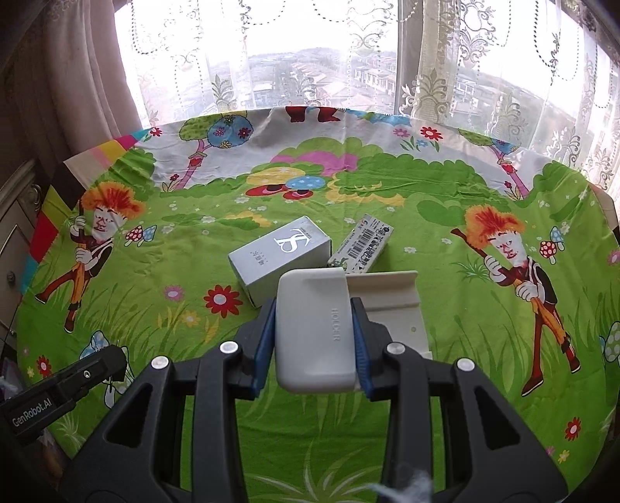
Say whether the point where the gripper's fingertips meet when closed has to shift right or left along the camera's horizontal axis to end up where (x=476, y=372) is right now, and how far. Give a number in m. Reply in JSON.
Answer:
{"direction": "right", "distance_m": 0.054}

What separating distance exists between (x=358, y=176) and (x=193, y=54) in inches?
18.14

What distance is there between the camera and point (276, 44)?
0.347 metres

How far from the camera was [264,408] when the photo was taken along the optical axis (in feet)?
0.454

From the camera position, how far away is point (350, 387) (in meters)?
0.087

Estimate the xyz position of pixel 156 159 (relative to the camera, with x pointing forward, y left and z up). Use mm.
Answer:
(385, 317, 164)

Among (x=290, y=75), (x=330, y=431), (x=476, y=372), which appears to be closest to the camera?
(x=476, y=372)

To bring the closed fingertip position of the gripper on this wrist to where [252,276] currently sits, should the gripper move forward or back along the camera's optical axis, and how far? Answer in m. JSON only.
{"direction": "forward", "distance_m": 0.051}

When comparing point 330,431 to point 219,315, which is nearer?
point 330,431

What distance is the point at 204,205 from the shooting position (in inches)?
12.27

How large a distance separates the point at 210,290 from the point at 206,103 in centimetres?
43.7

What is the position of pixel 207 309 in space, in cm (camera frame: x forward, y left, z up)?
(19.7, 9.8, -6.4)

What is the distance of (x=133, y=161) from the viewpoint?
13.66 inches

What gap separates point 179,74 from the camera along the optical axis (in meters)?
0.385

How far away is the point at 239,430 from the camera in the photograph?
4.91 inches

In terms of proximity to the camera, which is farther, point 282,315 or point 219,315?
point 219,315

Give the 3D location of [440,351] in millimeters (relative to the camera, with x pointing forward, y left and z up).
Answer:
(159, -103, -90)

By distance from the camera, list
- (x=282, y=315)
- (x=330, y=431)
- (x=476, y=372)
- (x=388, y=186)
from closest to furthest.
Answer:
(x=476, y=372) → (x=282, y=315) → (x=330, y=431) → (x=388, y=186)

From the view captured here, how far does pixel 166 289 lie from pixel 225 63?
17.78 inches

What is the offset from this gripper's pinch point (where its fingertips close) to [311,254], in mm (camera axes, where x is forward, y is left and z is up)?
(69, 3, 24)

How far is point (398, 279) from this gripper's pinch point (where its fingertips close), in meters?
0.054

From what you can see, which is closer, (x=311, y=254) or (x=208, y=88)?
(x=311, y=254)

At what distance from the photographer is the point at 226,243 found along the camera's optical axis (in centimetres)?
25.6

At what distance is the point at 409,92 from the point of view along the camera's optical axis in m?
0.401

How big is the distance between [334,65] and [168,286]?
479mm

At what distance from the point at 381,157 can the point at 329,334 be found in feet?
1.097

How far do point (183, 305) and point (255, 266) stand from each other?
9.0 cm
